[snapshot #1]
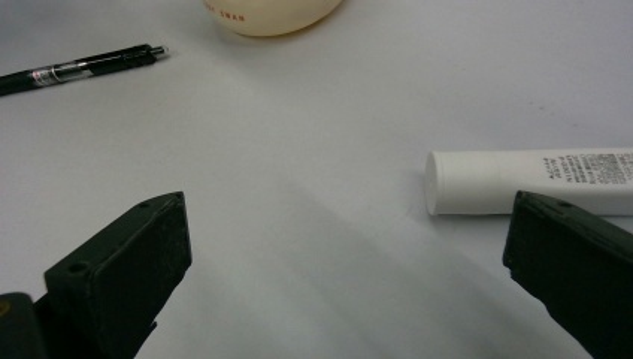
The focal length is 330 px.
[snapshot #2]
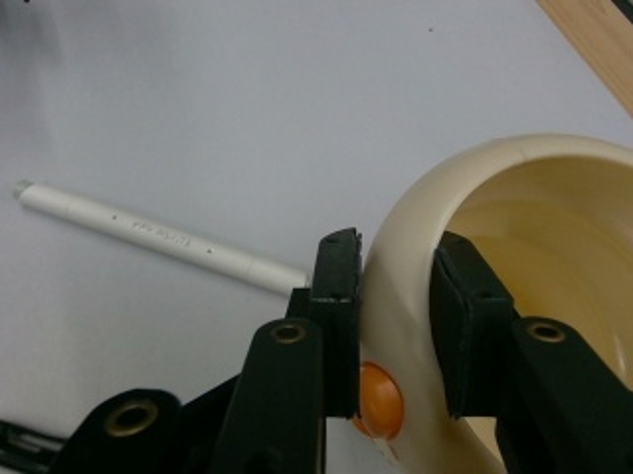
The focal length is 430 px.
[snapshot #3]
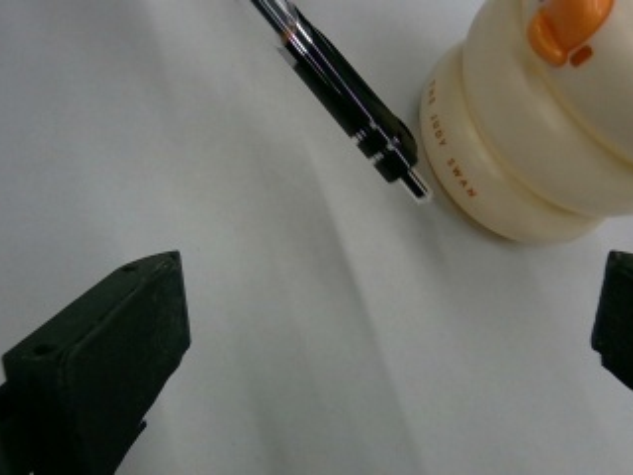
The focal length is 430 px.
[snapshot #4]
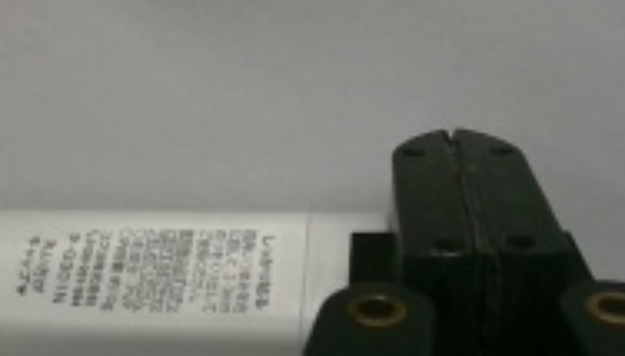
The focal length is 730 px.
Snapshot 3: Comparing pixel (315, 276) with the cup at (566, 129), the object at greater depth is pixel (315, 276).
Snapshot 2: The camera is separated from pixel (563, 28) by three hundred twenty-six millimetres.
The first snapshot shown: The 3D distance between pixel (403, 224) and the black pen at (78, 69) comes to two hundred thirty millimetres.
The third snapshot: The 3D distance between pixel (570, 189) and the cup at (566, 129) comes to twenty-two millimetres.
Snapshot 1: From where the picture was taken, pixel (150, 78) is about two hundred nine millimetres away.
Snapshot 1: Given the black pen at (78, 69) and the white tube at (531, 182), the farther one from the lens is the black pen.
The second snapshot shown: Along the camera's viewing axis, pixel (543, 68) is two hundred seventy-eight millimetres out.
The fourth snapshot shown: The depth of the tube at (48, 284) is one hundred thirteen millimetres.
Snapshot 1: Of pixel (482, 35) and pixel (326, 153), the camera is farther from pixel (482, 35).
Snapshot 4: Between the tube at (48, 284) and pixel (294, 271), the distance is forty-three millimetres.
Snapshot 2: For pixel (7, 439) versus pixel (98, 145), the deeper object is pixel (98, 145).
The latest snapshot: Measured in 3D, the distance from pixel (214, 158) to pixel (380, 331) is seventy-one millimetres.
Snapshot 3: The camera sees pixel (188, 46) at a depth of one hundred seventy-two millimetres.
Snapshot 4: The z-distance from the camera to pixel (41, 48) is one hundred fifty millimetres.
